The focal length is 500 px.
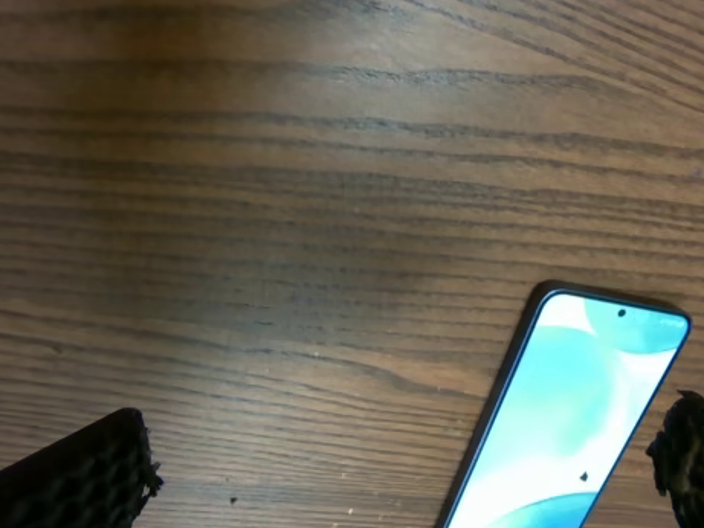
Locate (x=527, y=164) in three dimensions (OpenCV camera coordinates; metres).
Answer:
(0.063, -0.036, 0.172)

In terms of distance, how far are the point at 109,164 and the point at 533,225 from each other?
14.5 centimetres

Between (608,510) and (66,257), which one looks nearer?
(66,257)

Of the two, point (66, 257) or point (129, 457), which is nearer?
point (129, 457)

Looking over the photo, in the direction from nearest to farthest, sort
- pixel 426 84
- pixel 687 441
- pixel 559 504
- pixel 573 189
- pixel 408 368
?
pixel 687 441, pixel 426 84, pixel 573 189, pixel 408 368, pixel 559 504

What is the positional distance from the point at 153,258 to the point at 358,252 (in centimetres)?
6.9

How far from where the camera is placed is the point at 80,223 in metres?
0.163

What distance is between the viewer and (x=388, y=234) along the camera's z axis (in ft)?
0.579

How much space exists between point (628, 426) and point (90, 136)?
9.57 inches

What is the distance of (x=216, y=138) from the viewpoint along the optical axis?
0.157 metres

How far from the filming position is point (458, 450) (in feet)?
0.729

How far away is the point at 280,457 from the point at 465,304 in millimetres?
100

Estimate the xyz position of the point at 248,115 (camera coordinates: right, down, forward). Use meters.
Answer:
(-0.032, -0.046, 0.156)

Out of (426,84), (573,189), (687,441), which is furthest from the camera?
(573,189)

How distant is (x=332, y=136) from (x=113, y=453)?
110 mm

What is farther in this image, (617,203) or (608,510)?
(608,510)

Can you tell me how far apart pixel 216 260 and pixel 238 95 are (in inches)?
2.16

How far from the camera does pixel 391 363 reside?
199 millimetres

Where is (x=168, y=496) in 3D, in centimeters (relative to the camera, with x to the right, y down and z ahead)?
(-7.5, 9.7, 21.1)

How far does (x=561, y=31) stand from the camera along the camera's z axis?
156mm

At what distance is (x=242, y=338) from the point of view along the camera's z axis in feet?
0.610

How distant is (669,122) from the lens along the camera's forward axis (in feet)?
0.566

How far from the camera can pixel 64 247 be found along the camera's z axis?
0.543 feet
